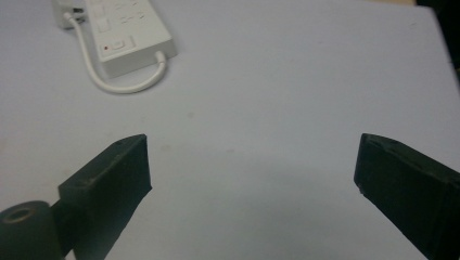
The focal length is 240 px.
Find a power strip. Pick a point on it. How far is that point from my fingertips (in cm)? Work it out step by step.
Where the fingertips would meet: at (248, 143), depth: about 11.2 cm
Power strip: at (131, 35), depth: about 31.5 cm
Forward = object depth - fingertip depth = 31.5 - 11.2 = 20.3 cm
Right of the fingertips: about -14.0 cm
Down from the fingertips: about -13.3 cm
Total distance = sqrt(forward^2 + right^2 + down^2) = sqrt(20.3^2 + (-14.0)^2 + (-13.3)^2) = 28.0 cm
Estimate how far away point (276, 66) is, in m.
0.292
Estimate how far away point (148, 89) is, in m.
0.276
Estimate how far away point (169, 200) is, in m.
0.186
